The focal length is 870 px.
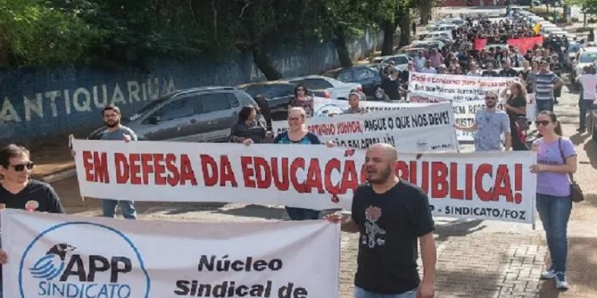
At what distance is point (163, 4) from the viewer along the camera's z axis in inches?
1128

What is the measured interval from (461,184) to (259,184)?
2330mm

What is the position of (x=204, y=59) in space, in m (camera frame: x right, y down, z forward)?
(-3.22, -3.05, 29.77)

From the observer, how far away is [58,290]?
5.96 meters

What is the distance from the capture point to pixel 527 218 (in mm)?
9000

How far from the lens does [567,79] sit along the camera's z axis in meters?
37.1

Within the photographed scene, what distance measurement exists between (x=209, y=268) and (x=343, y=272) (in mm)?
3194

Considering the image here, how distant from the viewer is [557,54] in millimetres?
40094

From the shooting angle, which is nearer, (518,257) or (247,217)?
(518,257)

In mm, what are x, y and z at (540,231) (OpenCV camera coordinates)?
(2857, 976, 10273)

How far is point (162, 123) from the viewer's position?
17203mm

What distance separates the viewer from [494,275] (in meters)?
8.60

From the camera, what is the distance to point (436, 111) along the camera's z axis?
510 inches

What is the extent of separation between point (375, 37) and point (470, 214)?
51168 mm

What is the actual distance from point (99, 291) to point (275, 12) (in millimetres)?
27615

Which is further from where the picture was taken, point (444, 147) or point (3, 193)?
point (444, 147)

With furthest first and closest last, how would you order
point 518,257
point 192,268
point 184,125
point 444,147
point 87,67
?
point 87,67
point 184,125
point 444,147
point 518,257
point 192,268

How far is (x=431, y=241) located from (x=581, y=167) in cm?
1066

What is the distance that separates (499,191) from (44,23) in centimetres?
1360

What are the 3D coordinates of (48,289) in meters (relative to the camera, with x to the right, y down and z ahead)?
(-1.71, 0.97, 5.97)

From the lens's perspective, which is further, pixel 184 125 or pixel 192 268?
pixel 184 125

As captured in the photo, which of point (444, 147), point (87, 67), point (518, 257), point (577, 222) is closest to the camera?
point (518, 257)

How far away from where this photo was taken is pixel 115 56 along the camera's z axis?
24188mm
